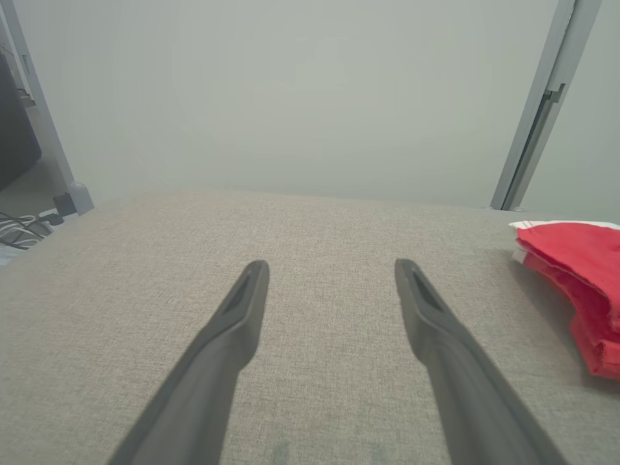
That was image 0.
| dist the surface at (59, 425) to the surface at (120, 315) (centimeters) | 7.8 |
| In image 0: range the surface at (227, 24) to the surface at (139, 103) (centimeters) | 23.6 |
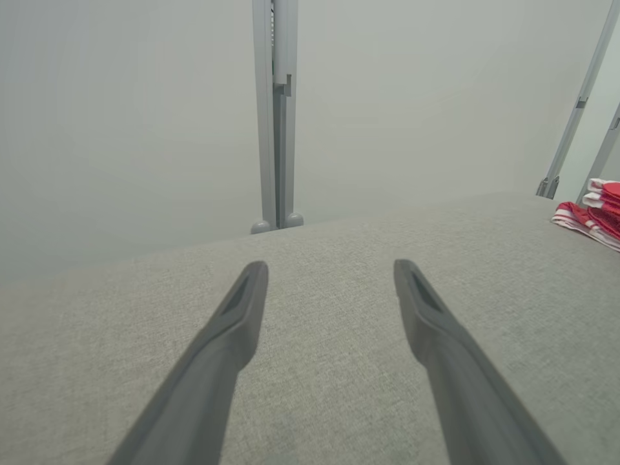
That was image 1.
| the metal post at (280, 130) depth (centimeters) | 59.1 |
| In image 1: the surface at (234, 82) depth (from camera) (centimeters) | 51.4 |
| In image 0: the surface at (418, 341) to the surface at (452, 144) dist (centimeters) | 64.1 |
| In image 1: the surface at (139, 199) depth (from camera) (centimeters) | 51.7 |
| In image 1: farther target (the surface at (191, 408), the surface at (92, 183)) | surface at (92, 183) |
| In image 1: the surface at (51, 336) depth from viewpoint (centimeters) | 19.4 |
